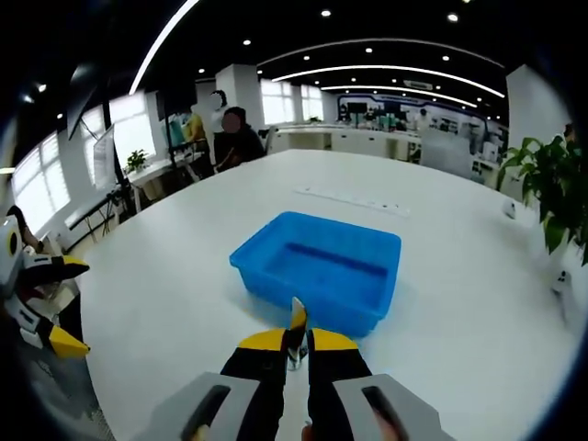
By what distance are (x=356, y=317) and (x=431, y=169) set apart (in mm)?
820

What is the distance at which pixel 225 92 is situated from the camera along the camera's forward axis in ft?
9.668

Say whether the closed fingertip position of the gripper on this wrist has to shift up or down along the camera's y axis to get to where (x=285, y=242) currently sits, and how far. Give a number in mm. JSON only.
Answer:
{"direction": "up", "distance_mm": 50}

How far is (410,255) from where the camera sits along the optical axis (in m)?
0.256

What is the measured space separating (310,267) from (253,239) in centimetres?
8.3

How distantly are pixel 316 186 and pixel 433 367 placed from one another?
47.2 centimetres

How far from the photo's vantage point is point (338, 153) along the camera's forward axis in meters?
0.876

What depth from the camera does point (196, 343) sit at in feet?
0.540

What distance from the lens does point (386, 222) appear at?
33.5 centimetres

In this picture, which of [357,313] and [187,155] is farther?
[187,155]

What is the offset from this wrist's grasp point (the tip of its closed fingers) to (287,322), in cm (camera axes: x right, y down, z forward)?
(-1.4, 3.1, 6.3)

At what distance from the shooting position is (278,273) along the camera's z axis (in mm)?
247

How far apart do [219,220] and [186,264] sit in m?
0.137

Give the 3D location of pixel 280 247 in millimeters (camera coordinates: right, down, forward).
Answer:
(-23, 19, 278)

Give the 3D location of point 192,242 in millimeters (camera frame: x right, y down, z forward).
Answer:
(-195, 14, 328)

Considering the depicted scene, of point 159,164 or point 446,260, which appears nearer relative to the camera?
point 446,260

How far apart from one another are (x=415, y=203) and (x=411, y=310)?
1.009 ft

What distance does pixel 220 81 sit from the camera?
2846mm

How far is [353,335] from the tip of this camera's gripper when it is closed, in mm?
76

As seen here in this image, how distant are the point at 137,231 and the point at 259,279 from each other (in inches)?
17.61

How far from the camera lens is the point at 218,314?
0.199 metres

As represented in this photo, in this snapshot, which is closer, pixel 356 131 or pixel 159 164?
pixel 159 164

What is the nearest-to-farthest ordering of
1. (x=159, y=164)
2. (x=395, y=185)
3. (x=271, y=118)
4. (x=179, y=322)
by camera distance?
(x=179, y=322), (x=395, y=185), (x=159, y=164), (x=271, y=118)

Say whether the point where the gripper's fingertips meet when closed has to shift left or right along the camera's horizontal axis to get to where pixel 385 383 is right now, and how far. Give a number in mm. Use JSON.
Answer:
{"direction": "right", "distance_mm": 27}

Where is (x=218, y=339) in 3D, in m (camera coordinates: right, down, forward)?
(-0.082, 0.110, 0.171)

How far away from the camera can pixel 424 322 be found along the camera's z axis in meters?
0.165

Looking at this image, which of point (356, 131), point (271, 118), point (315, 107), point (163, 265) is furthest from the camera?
point (315, 107)
